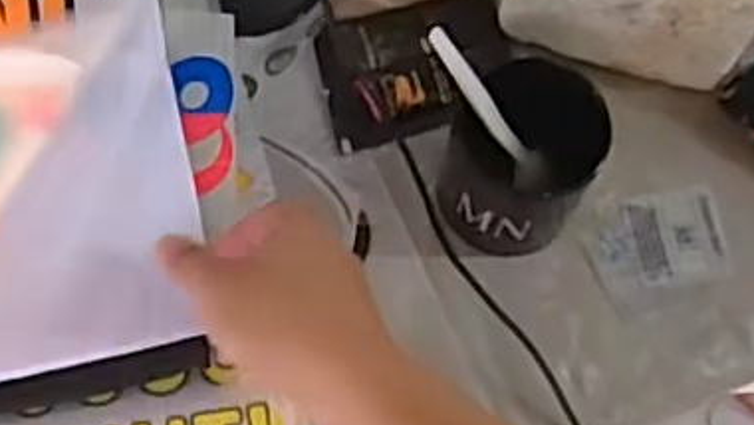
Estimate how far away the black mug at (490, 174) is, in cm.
62.3
